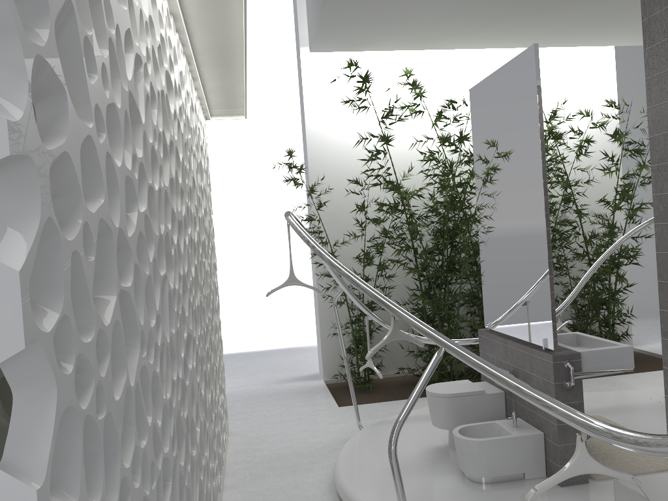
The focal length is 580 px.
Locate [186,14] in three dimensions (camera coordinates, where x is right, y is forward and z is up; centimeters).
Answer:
(-83, 327, 133)

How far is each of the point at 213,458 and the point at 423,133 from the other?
17.7ft

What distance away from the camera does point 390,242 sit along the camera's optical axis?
7.75 meters

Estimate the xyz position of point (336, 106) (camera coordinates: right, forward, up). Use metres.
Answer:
(0.03, 7.63, 1.91)

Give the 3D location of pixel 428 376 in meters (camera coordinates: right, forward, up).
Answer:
(0.44, 2.68, -0.59)

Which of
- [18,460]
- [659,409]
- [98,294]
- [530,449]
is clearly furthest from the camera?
[659,409]

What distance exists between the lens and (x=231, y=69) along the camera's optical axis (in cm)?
434

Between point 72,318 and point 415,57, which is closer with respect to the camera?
point 72,318

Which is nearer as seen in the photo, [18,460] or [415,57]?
[18,460]

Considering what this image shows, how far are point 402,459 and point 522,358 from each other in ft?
3.85

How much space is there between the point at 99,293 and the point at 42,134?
1.40 ft

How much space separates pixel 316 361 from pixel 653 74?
6940 millimetres

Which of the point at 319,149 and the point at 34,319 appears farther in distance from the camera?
the point at 319,149

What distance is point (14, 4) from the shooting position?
84 cm

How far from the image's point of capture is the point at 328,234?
7.62 m

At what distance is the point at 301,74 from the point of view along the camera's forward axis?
756 centimetres

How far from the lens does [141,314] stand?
1666 mm

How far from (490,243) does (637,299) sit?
7617 mm

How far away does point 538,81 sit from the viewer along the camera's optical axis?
3710 millimetres

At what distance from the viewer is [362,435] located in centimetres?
495

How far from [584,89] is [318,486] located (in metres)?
6.65

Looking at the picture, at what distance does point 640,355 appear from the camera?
8004 mm

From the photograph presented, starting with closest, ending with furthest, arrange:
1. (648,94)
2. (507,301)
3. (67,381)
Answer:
(67,381) → (648,94) → (507,301)
